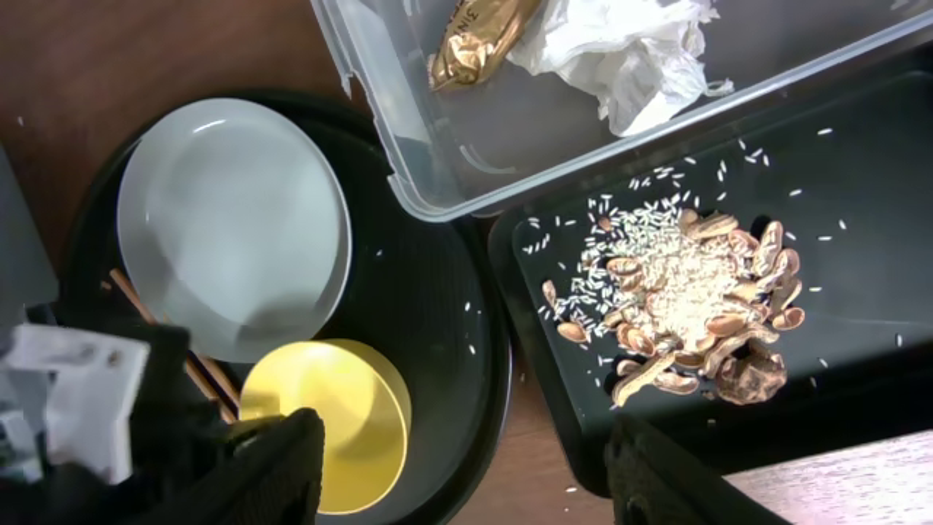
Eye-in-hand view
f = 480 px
Input: Side of the yellow bowl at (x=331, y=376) with respect to the end effector: left or right?
Output: left
Input: Report the gold wrapper's offset above or below the gripper's aim line in the gripper frame. Report lengths in centimeters. Round it. Don't use digits.
Output: up: eight centimetres
Input: How far forward until the jaws are level with the gold wrapper in centimeters? Round it. Don't use digits.
Output: twenty-four centimetres
Input: please estimate depth for the yellow bowl
Report lengths in centimeters. Round it. Don't use digits.
Output: thirty-four centimetres
